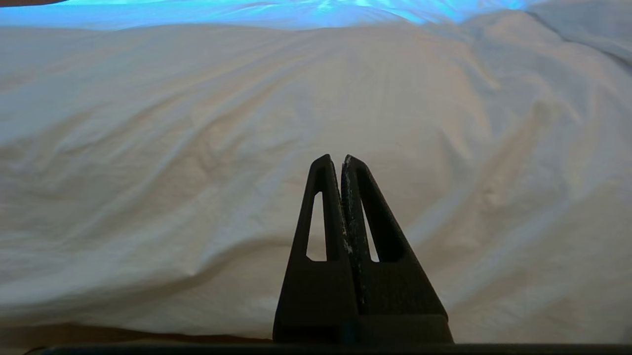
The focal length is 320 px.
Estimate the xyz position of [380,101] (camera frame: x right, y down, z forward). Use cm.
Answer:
(7.4, -9.0, 37.9)

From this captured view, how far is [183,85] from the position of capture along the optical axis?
16.32 inches

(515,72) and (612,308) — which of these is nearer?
(612,308)

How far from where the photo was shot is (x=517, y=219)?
0.351 m

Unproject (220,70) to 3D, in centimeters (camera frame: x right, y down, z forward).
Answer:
(-13.2, -14.6, 43.7)

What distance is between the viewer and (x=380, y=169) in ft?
1.125

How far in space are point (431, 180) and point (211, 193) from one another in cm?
25.0

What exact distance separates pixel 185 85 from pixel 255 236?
220mm

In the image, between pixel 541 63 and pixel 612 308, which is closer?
pixel 612 308

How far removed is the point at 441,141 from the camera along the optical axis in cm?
34.6

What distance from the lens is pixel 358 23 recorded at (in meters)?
0.626

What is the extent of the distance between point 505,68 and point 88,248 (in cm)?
58.8

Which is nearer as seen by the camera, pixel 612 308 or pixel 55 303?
pixel 612 308

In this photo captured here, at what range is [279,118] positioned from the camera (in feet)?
1.242

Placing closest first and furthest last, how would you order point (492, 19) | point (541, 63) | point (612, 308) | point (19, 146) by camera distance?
1. point (612, 308)
2. point (19, 146)
3. point (541, 63)
4. point (492, 19)

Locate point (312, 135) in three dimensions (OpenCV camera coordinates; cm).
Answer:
(-0.6, -4.7, 36.1)

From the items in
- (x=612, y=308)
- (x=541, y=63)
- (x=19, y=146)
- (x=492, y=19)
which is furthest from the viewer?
(x=492, y=19)

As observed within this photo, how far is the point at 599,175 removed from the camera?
33.5cm

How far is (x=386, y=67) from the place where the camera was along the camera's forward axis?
420mm

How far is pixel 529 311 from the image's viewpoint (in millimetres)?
343

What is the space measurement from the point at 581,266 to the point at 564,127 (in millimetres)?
151

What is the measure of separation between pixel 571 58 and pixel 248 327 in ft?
1.765

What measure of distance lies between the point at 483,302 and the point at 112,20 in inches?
29.66
